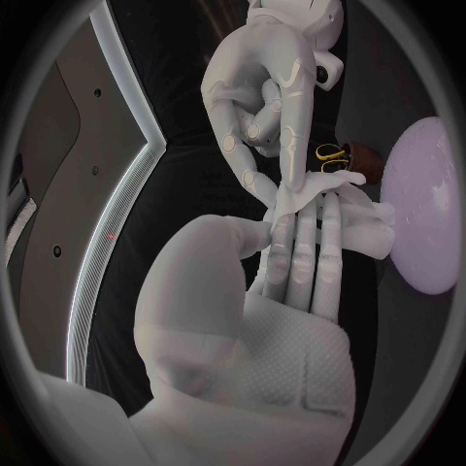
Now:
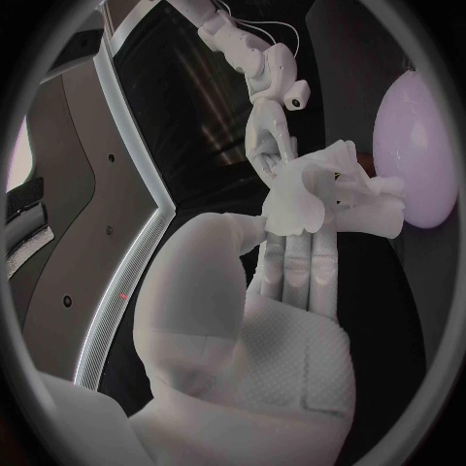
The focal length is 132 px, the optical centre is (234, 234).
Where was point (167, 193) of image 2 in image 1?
[158, 128]
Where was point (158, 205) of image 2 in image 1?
[148, 140]
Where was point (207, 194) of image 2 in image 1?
[201, 132]
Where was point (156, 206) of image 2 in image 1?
[146, 141]
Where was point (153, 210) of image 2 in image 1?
[142, 145]
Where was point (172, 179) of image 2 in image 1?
[164, 112]
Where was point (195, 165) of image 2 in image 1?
[191, 100]
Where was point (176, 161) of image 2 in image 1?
[169, 94]
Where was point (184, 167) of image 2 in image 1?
[179, 101]
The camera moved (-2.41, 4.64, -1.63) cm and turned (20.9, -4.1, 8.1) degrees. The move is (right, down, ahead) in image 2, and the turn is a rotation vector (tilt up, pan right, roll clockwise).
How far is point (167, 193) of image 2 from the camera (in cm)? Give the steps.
Match in image 1: (158, 128)
Lens distortion: too large to triangulate
Depth ≈ 137.5 cm
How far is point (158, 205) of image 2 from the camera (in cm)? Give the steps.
Match in image 1: (148, 140)
Lens distortion: too large to triangulate
Depth ≈ 128.0 cm
